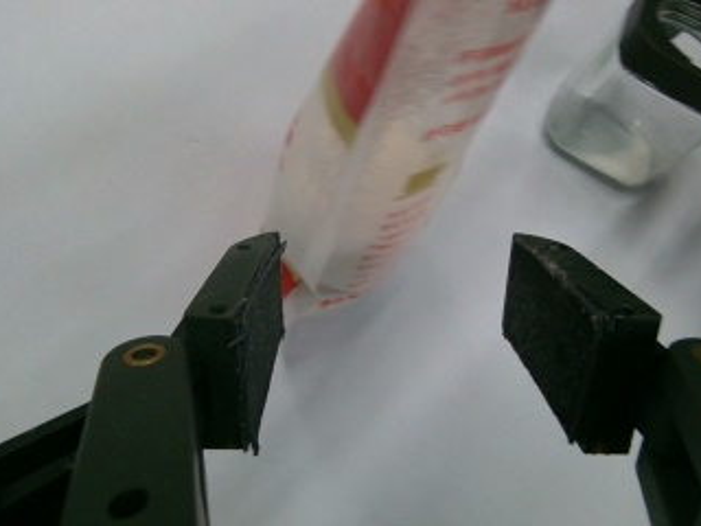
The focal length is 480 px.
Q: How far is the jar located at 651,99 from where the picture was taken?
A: 24.5 cm
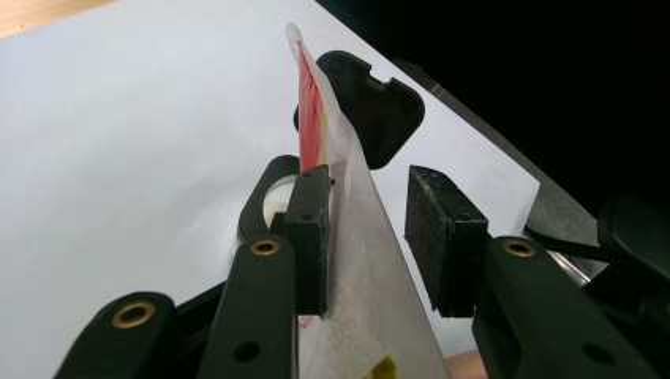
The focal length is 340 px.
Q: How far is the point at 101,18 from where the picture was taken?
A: 34.0 cm
